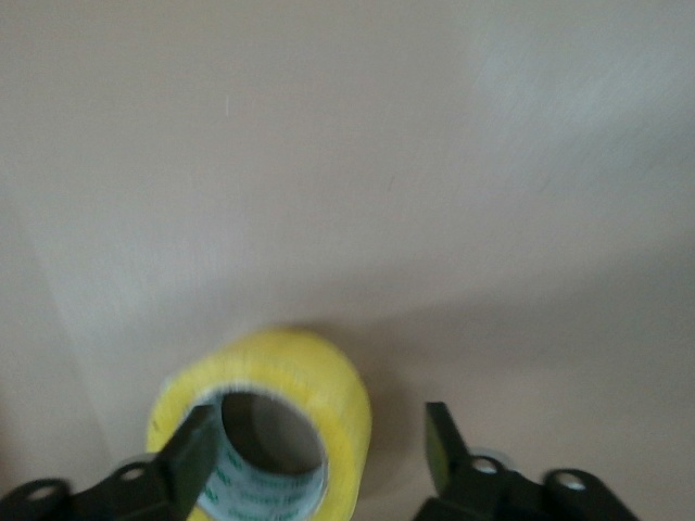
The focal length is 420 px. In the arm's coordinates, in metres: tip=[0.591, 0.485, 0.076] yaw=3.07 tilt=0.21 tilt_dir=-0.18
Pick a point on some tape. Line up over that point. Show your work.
Tape: at (316, 384)
Where the gripper would land: (331, 398)
Error right in the picture ≈ -0.006 m
Error up in the picture ≈ 0.006 m
Picture right, in the arm's axes = (cos(yaw), sin(yaw)) = (cos(3.07), sin(3.07)) = (-0.997, 0.072)
Picture up, in the arm's axes = (-sin(yaw), cos(yaw)) = (-0.072, -0.997)
Move = error right × picture right + error up × picture up = -0.006 × (-0.997, 0.072) + 0.006 × (-0.072, -0.997) = (0.006, -0.006) m
Goal = tip + move = (0.591, 0.485) + (0.006, -0.006) = (0.597, 0.479) m
Length of the move = √(0.006² + (-0.006)²) = 0.008 m
Already lined up (within 0.02 m)? 0.008 < 0.02, so yes
